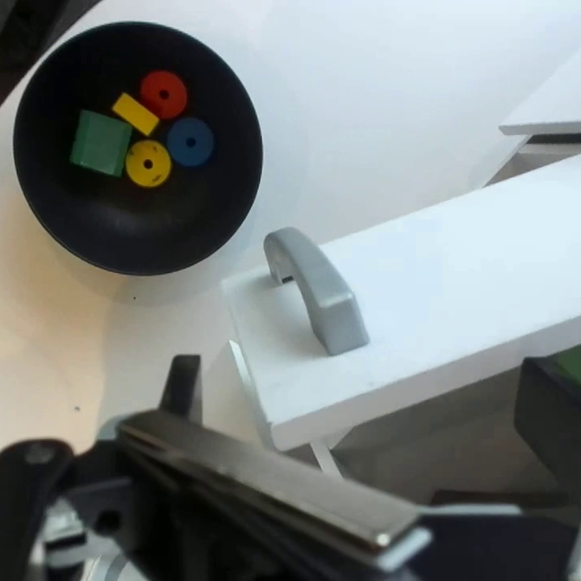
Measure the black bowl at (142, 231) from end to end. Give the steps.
Real size ≈ 17.0 cm
Opposite edges: (47, 58), (229, 239)
Size in the image = √((229 − 47)² + (239 − 58)²) = 257 px
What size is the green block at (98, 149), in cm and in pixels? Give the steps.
Real size ≈ 4.0 cm
Opposite edges: (94, 169), (107, 116)
Size in the image = √((107 − 94)² + (169 − 116)²) = 55 px
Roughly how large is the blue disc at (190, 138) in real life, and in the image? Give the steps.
Real size ≈ 3.6 cm
Opposite edges: (190, 118), (190, 166)
Size in the image = 166 − 118 = 48 px
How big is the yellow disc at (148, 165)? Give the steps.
Real size ≈ 3.6 cm
Opposite edges: (142, 140), (154, 186)
Size in the image = √((154 − 142)² + (186 − 140)²) = 48 px
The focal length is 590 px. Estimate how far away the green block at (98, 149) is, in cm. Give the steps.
Distance = focal length × real size ÷ size in the image = 590 × 4.0 ÷ 55 = 42.9 cm
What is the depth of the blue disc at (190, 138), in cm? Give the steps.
Distance = focal length × real size ÷ size in the image = 590 × 3.6 ÷ 48 = 44.2 cm
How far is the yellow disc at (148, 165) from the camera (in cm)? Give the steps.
Distance = focal length × real size ÷ size in the image = 590 × 3.6 ÷ 48 = 44.2 cm
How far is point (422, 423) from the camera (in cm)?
36.7
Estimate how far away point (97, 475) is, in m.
0.11
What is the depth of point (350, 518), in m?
0.08
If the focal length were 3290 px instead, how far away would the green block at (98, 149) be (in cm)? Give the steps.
Distance = focal length × real size ÷ size in the image = 3290 × 4.0 ÷ 55 = 239.3 cm
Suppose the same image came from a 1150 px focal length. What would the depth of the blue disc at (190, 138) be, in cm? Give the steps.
Distance = focal length × real size ÷ size in the image = 1150 × 3.6 ÷ 48 = 86.2 cm
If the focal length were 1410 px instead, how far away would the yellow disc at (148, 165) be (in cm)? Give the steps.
Distance = focal length × real size ÷ size in the image = 1410 × 3.6 ÷ 48 = 105.8 cm
